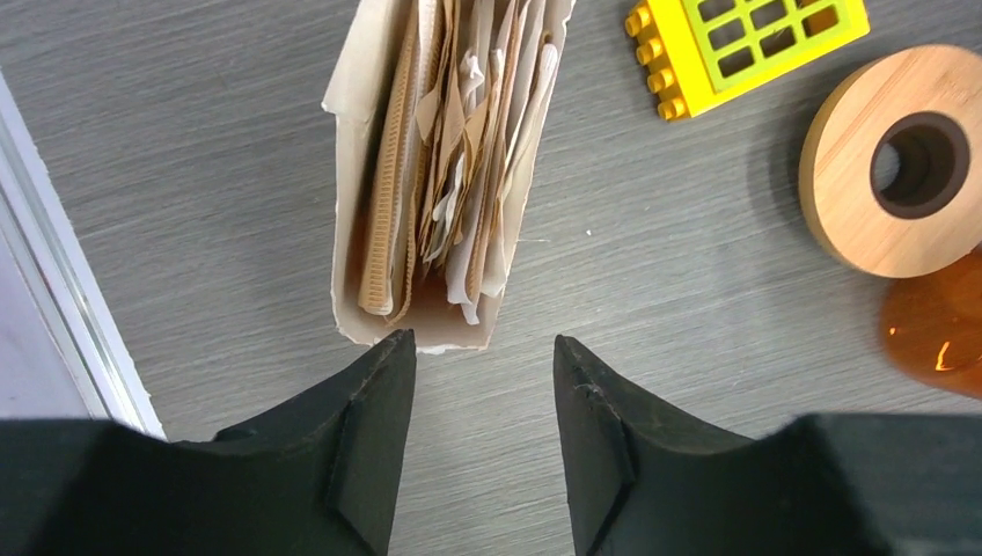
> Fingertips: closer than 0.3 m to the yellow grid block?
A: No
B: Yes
B: Yes
